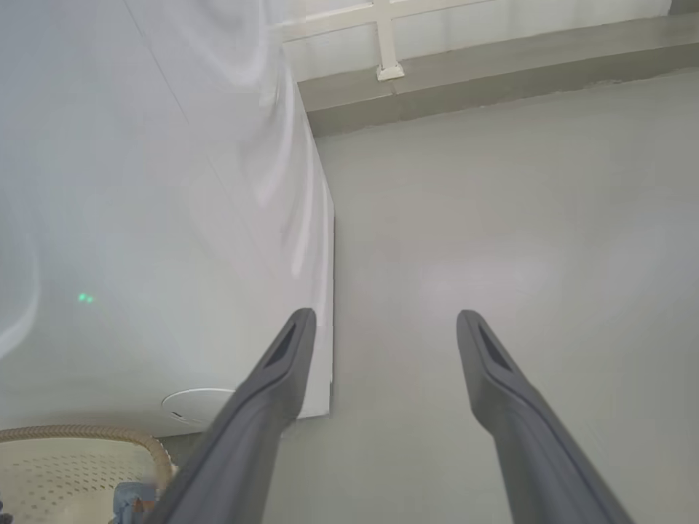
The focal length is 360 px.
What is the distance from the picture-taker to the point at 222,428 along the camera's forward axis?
6.8cm

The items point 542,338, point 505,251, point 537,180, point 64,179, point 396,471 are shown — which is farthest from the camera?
point 537,180

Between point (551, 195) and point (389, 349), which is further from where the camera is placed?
point (551, 195)

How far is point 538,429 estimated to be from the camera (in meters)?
0.06

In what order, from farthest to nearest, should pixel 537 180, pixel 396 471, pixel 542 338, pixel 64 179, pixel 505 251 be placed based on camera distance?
pixel 537 180
pixel 505 251
pixel 542 338
pixel 396 471
pixel 64 179

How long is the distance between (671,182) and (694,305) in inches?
10.29

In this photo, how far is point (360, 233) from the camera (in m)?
0.62

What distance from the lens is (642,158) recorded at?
0.59m

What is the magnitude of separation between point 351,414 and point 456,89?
74.1 cm

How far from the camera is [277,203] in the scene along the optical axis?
0.34 metres

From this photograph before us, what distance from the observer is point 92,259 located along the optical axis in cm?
21.7

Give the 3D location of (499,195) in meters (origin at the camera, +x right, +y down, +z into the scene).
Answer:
(0.267, -0.119, 0.616)

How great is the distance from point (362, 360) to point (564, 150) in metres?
0.57

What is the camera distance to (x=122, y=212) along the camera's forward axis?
7.60 inches

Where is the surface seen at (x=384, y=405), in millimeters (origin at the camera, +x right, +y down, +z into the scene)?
(39, 165, 405)

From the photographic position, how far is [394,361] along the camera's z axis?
1.448 feet

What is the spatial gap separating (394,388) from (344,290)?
17.4cm

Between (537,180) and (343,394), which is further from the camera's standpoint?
(537,180)

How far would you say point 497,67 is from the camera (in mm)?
811

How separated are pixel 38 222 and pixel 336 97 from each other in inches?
30.39

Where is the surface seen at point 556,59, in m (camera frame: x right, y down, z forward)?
(0.482, -0.474, 0.782)

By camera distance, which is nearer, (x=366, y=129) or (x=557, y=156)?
(x=557, y=156)

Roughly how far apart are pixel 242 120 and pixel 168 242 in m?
0.13
